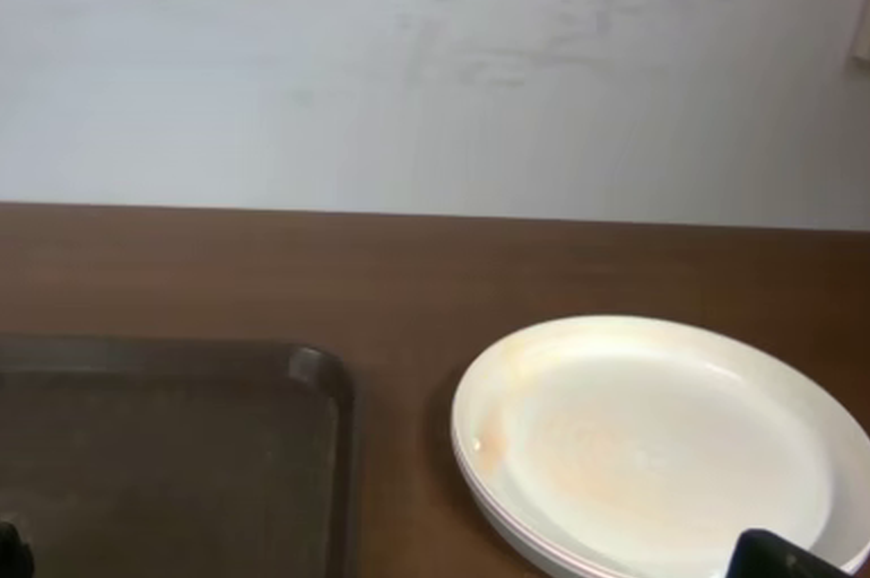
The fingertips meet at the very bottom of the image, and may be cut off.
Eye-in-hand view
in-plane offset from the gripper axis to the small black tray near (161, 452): 4 in to the left, then 6 in down
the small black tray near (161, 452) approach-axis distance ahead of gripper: 9 in
